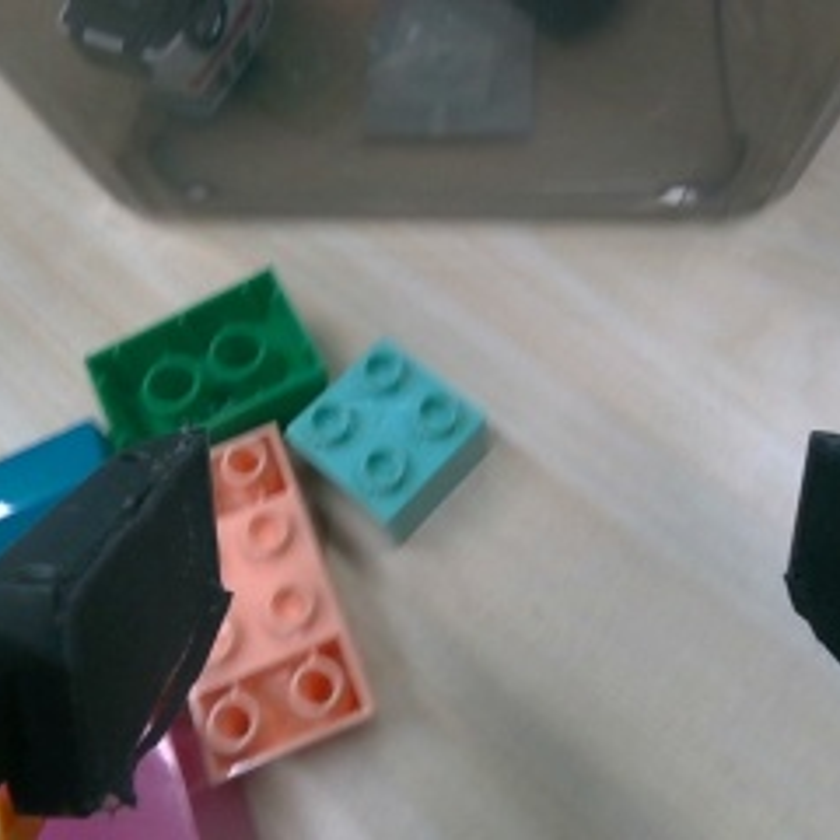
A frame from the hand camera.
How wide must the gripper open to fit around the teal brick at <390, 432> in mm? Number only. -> 34
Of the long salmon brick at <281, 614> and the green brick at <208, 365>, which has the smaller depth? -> long salmon brick
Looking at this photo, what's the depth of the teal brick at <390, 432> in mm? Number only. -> 163
